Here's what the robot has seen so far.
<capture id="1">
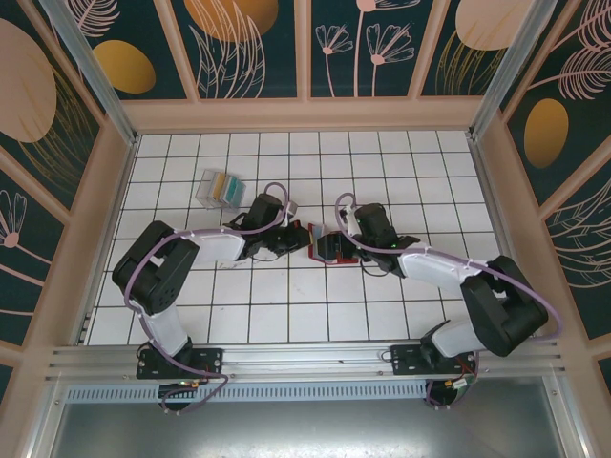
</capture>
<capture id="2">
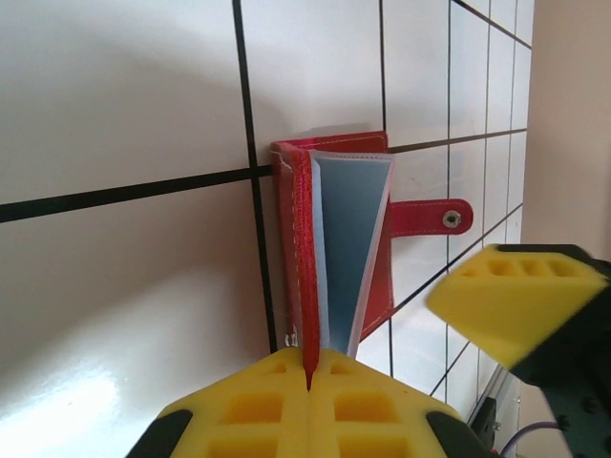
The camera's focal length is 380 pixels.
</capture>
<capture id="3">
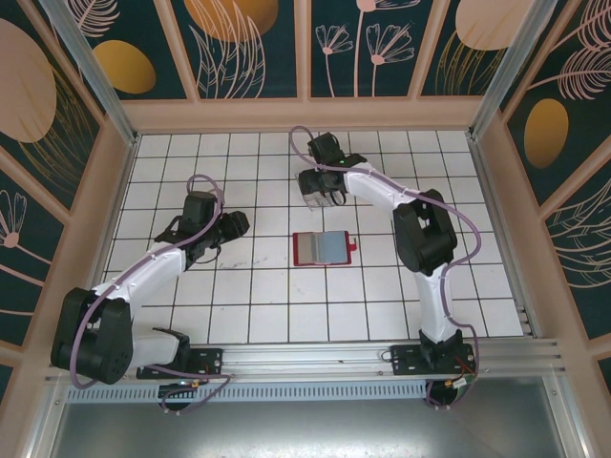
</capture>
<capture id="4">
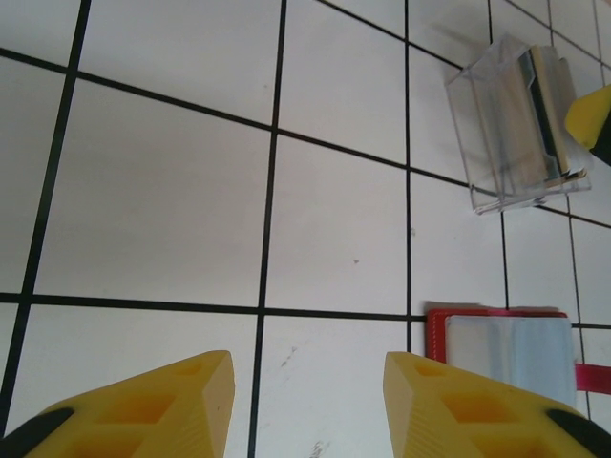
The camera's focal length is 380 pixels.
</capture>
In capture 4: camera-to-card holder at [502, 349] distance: 26.2cm
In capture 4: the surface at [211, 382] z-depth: 7.6cm
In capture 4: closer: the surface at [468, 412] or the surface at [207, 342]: The surface at [468, 412]
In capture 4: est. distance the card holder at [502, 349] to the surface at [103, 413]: 26.7cm
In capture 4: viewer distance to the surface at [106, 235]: 16.4cm
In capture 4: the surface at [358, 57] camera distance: 25.2cm
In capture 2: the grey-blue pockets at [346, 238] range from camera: 12.4cm
